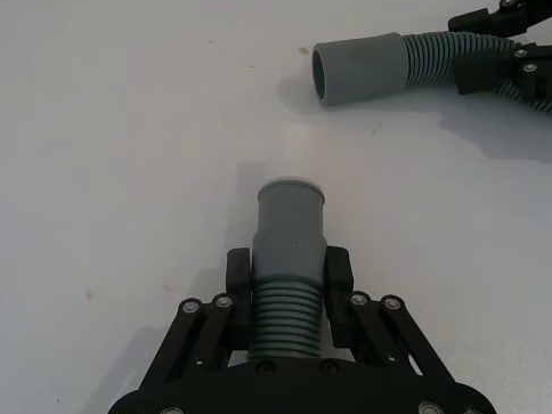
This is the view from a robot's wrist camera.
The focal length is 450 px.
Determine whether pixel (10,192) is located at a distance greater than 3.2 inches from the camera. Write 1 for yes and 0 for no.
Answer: 1
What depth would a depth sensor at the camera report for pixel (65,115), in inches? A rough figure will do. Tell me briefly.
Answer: The depth is 6 inches.
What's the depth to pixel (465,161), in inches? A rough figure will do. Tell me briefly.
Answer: Looks like 7 inches.
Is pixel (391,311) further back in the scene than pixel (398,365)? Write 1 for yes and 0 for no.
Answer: 1
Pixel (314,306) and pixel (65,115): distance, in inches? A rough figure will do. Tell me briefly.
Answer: Roughly 4 inches.
